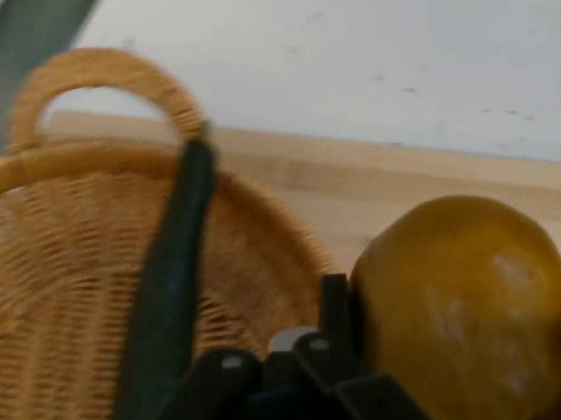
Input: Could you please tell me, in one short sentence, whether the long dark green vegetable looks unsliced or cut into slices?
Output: The long dark green vegetable looks unsliced.
Input: Taking depth into account, what's the distance between pixel [136, 193] and the yellow-orange fruit at [465, 311] in centimetres? Format: JSON
Output: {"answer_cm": 29.9}
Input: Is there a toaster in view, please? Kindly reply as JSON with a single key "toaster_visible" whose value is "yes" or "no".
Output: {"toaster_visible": "no"}
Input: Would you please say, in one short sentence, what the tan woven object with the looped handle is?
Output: It is a wicker basket.
